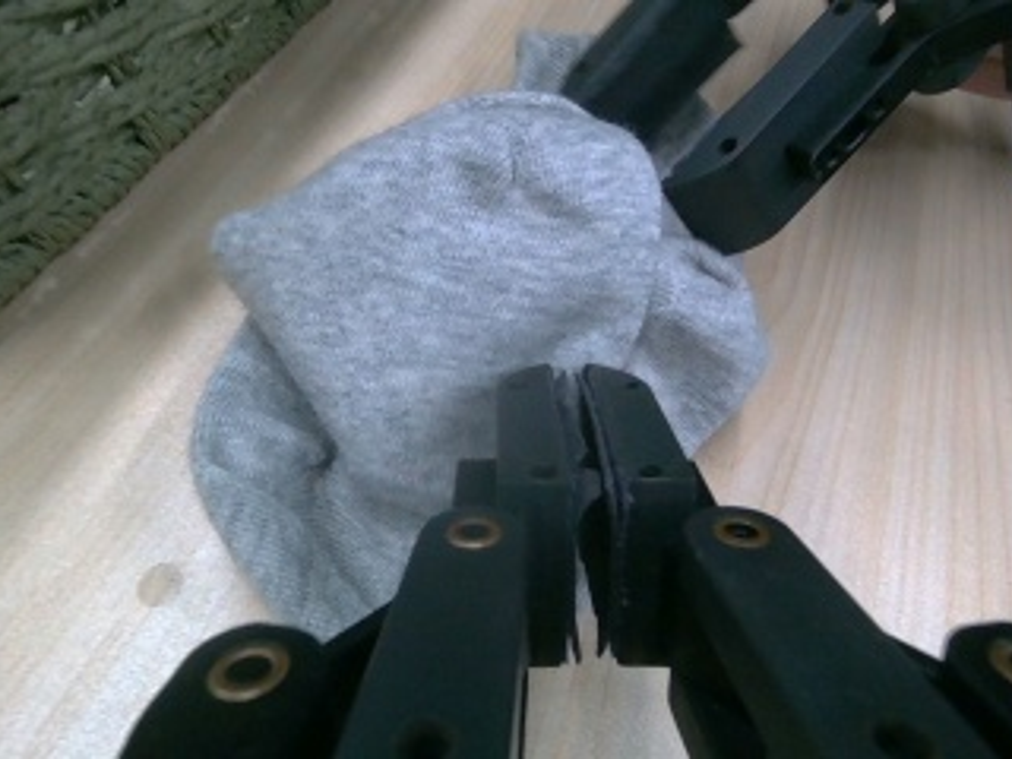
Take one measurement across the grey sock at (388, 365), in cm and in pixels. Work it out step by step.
Physical span ≈ 8.1 cm
Opposite edges: (194, 464), (674, 222)
Apparent span = √((674 − 194)² + (464 − 222)²) = 538 px
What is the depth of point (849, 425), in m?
0.147
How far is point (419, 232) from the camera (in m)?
0.095
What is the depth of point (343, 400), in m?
0.093
